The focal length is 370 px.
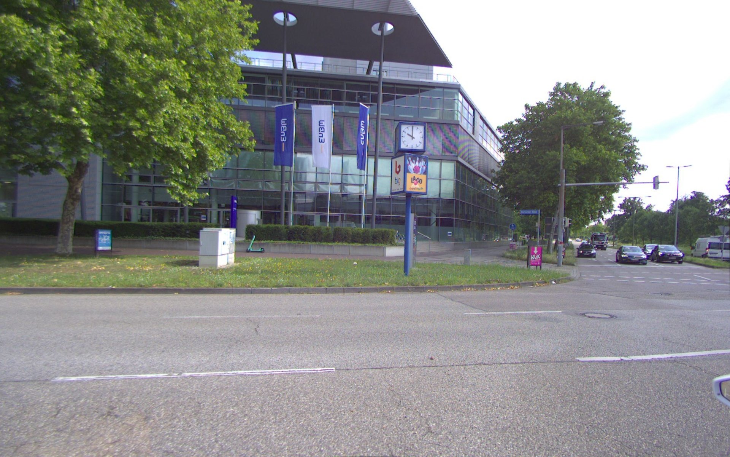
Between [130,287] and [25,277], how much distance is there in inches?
166

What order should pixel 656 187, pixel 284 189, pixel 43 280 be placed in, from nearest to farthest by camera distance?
pixel 43 280 < pixel 656 187 < pixel 284 189

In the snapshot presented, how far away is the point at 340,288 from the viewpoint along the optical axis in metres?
11.6

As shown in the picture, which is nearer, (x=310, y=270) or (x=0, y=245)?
(x=310, y=270)

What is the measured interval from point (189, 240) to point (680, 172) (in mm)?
52356

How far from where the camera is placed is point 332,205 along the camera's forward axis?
38771 mm

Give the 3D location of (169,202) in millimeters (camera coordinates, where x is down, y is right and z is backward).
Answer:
(-3159, -22712, -42803)

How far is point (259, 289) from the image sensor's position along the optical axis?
1110 centimetres

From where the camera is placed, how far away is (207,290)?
10.9 m

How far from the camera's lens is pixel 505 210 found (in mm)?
36805

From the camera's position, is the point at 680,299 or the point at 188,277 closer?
the point at 188,277

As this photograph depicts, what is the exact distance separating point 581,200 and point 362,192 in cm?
2691

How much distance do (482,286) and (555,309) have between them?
336 cm

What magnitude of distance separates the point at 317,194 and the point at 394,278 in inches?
1003

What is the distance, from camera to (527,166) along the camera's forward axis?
39.8m

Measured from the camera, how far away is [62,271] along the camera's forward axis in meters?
13.9

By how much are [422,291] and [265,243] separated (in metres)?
16.3

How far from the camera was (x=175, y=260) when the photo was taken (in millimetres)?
20260

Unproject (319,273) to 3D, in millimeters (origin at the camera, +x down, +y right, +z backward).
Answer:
(1696, -2043, -15709)

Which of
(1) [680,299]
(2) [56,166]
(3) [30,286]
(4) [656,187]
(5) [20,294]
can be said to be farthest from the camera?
(4) [656,187]

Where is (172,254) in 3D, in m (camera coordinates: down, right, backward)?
(1.43, -12.31, -23.57)

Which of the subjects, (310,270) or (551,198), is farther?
(551,198)

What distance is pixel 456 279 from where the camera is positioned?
49.9 ft
